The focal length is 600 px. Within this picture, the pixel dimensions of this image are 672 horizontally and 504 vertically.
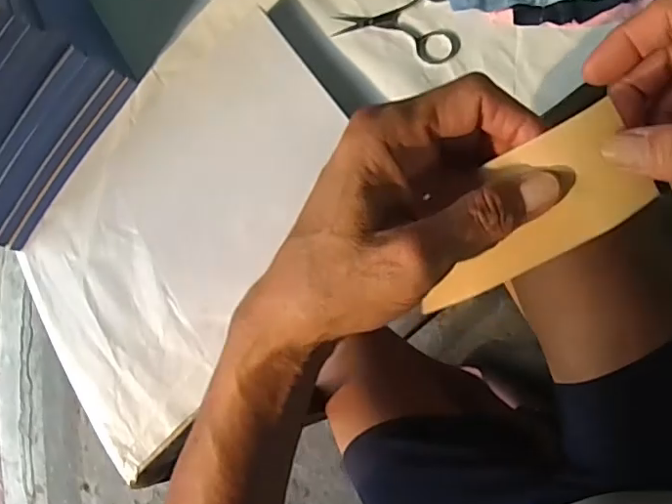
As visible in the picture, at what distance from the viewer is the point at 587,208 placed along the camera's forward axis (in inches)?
8.56

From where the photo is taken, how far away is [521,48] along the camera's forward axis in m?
0.331

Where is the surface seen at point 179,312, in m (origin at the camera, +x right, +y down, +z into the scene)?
(-0.109, 0.039, 0.397)

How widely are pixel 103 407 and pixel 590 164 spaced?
37.4 cm

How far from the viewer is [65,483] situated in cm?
154.2

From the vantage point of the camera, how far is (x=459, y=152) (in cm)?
24.0

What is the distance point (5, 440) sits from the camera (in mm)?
2131

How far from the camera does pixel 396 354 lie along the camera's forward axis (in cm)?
71.4

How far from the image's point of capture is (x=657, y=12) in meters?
0.191

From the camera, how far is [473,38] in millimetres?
343

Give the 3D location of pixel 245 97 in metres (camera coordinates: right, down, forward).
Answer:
(-0.064, -0.101, 0.390)

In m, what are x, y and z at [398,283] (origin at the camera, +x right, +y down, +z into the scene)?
(0.022, 0.011, 0.212)

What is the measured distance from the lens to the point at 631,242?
1.139ft
